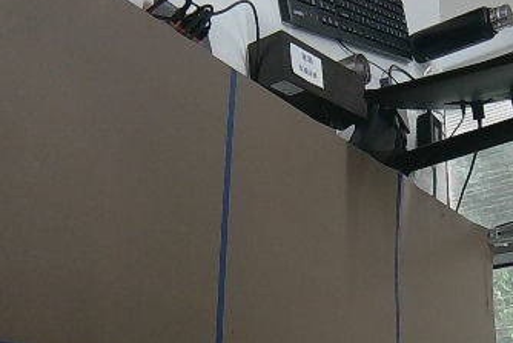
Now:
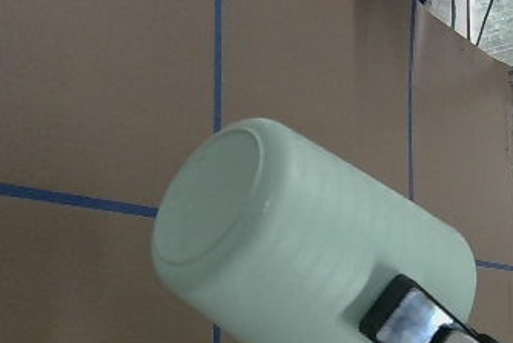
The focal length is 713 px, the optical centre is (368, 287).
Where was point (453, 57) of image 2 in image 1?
[436, 222]
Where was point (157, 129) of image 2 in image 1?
[168, 294]
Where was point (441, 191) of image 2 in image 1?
out of view
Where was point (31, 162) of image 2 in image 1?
[54, 327]
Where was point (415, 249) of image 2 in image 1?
moved
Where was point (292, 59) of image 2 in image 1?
[291, 228]
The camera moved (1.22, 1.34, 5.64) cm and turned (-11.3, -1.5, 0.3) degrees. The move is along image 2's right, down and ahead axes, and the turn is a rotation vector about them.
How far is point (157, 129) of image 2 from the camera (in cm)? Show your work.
In image 1: (168, 294)
Lens distortion: small
With the camera's turn undone = (168, 294) rotated by (11.3, 1.5, -0.3) degrees = (184, 153)
Disparity in x = 184 - 157 = 27 px
Pixels from centre = 184 - 368 = -184 px
Depth = (focal length · move right - pixels from centre · move ahead) / disparity = (713 · 1.22 - (-184) · 5.64) / 27 = (869.86 - (-1037.76)) / 27 = 1907.62 / 27 = 70.7 cm
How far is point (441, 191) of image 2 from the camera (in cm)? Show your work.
In image 1: out of view, so can't triangulate
Depth by eye ≈ 118.4 cm
